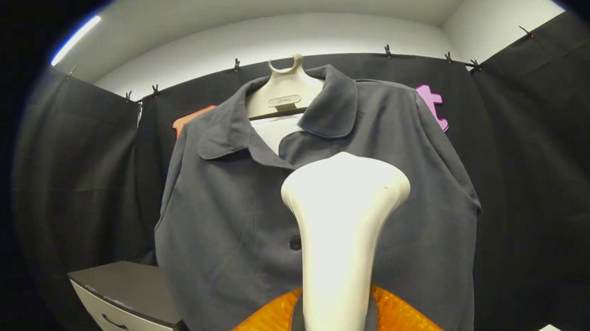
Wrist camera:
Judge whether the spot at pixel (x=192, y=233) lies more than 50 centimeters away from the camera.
no
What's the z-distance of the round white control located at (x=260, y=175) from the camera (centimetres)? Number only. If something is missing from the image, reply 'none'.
none
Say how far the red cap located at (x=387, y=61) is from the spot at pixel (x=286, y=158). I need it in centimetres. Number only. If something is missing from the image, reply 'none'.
none
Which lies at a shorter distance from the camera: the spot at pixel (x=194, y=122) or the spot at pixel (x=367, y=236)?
spot at pixel (x=367, y=236)
